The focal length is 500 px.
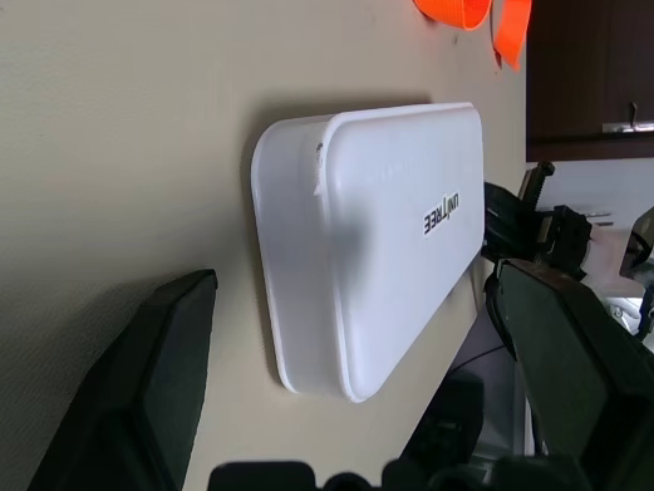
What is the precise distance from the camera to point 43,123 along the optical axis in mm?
93

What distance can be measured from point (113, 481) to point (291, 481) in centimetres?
3.1

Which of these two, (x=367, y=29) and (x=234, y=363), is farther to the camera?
(x=367, y=29)

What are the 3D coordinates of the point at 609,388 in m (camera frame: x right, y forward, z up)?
(0.041, 0.072, -0.021)

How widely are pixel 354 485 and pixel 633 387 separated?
0.140 ft

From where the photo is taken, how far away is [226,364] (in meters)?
0.145

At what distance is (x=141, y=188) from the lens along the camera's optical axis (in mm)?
115

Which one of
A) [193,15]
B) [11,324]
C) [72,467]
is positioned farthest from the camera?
[193,15]

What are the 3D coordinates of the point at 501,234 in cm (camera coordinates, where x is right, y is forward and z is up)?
(15.3, 43.6, 0.9)

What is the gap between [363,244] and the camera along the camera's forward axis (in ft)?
0.495

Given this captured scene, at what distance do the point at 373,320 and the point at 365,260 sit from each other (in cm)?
2.1

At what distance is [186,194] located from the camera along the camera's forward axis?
12.7cm

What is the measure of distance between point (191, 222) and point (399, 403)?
0.657 ft

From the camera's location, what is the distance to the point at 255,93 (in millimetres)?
151

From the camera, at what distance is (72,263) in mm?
100

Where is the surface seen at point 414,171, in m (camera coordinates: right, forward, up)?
(0.034, 0.191, 0.028)

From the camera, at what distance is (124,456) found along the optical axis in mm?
75

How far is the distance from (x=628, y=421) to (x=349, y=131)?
3.86 inches

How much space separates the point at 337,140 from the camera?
0.137 meters

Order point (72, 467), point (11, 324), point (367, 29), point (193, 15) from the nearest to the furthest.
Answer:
point (72, 467) < point (11, 324) < point (193, 15) < point (367, 29)

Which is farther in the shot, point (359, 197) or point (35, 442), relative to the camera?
point (359, 197)
